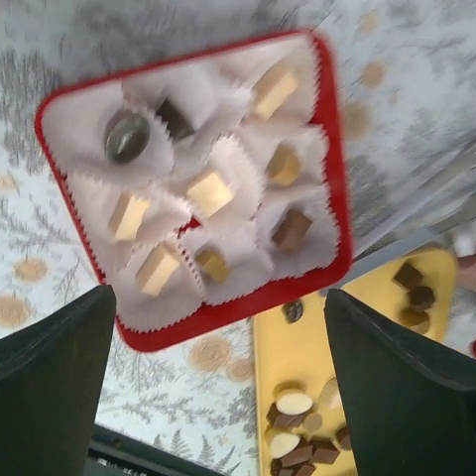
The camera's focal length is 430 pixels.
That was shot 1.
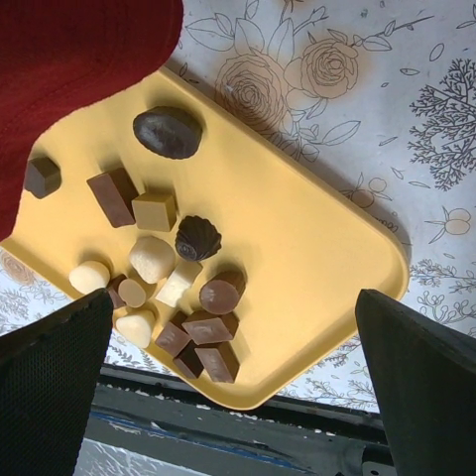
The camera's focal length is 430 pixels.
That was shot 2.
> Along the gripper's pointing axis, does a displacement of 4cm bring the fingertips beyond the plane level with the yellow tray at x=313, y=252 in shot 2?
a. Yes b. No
b
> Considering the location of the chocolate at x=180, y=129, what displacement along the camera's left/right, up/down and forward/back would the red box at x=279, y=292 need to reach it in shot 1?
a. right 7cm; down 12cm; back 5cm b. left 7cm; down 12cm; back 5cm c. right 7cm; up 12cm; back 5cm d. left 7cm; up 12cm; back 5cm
d
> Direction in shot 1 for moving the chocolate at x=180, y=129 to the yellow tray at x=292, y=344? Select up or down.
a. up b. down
b
